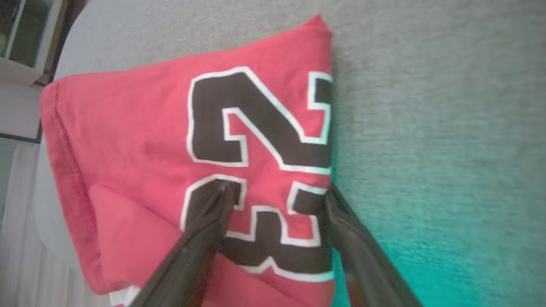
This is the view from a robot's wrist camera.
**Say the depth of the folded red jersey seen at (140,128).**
Roughly 14 cm from the viewpoint.

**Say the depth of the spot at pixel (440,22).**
Roughly 7 cm from the viewpoint.

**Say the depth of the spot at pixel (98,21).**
Roughly 26 cm from the viewpoint.

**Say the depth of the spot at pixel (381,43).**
Roughly 8 cm from the viewpoint.

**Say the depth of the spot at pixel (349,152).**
Roughly 9 cm from the viewpoint.

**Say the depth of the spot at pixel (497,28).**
Roughly 6 cm from the viewpoint.

